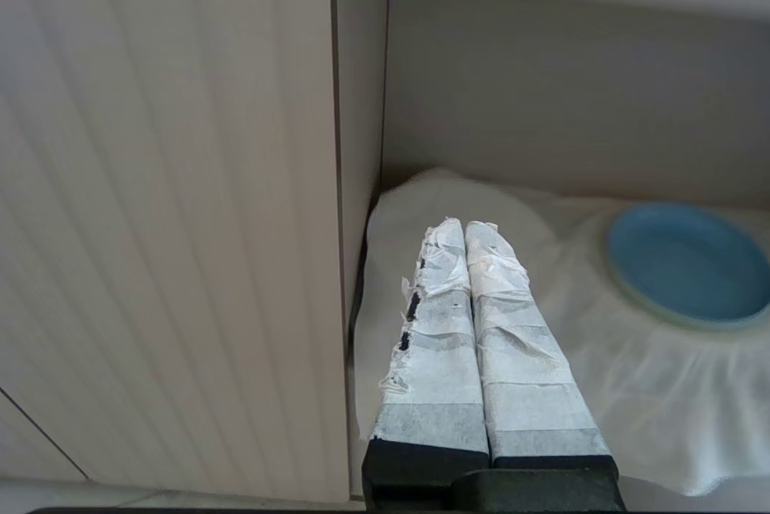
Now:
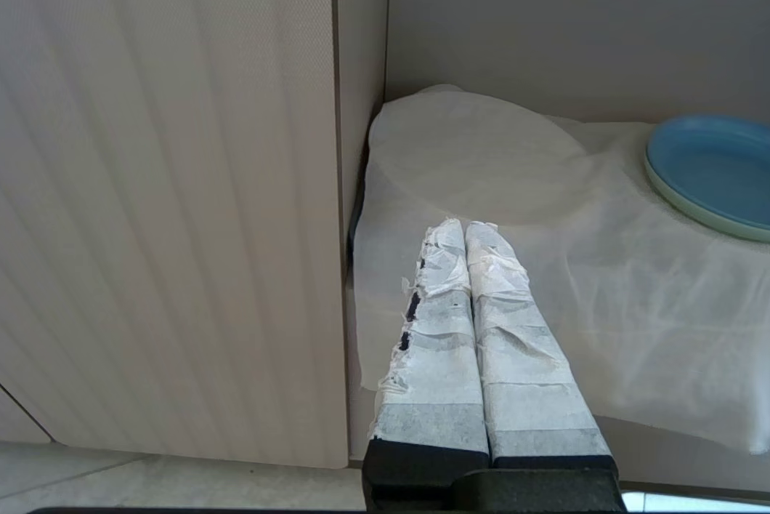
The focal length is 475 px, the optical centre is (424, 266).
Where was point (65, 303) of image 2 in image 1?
[113, 379]
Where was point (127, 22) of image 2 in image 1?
[184, 200]
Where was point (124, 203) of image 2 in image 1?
[170, 312]
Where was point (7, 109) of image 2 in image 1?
[85, 251]
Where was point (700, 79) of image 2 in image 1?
[661, 162]
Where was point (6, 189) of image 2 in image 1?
[76, 301]
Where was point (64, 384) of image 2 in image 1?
[104, 436]
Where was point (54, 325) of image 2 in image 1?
[102, 394]
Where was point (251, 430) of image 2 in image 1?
[264, 473]
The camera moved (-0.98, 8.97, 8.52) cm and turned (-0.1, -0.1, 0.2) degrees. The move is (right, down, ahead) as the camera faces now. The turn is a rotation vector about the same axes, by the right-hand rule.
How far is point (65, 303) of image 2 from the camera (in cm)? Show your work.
In image 1: (113, 379)
Lens distortion: small
Corrected for the turn = (113, 379) rotated by (0.1, 0.1, -0.2) degrees = (115, 379)
Parallax in y = 379 - 303 = 76 px
Pixels from centre = 379 - 266 = 113 px
Depth = (focal length × move down - pixels from centre × move ahead) / parallax = (475 × 8.97 - 113 × 8.52) / 76 = (4260.75 - 962.76) / 76 = 3297.99 / 76 = 43.4 cm
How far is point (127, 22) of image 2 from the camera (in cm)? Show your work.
In image 1: (184, 200)
Lens distortion: small
Corrected for the turn = (184, 200) rotated by (0.1, 0.1, -0.2) degrees = (185, 200)
Parallax in y = 200 - 22 = 178 px
Pixels from centre = 200 - 266 = -66 px
Depth = (focal length × move down - pixels from centre × move ahead) / parallax = (475 × 8.97 - (-66) × 8.52) / 178 = (4260.75 - (-562.32)) / 178 = 4823.07 / 178 = 27.1 cm
